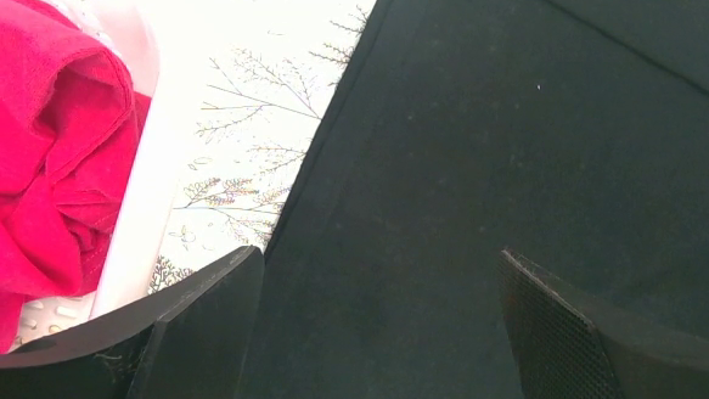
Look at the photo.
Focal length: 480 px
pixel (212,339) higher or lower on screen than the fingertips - lower
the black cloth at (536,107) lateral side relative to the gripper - right
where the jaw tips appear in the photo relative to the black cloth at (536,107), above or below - below
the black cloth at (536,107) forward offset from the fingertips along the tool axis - 12.7 cm
